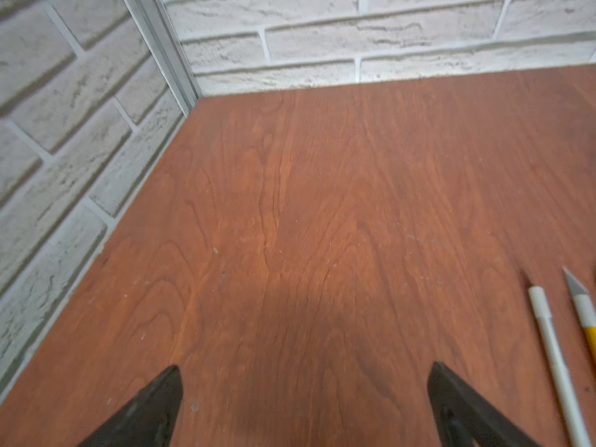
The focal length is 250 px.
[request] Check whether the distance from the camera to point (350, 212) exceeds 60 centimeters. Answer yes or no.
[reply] no
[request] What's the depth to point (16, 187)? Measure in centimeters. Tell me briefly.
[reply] Looking through the camera, point (16, 187) is about 22.6 centimeters away.
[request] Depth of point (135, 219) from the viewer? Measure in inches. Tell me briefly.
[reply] The camera sees point (135, 219) at a depth of 12.4 inches.
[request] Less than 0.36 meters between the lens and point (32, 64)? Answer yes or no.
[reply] yes
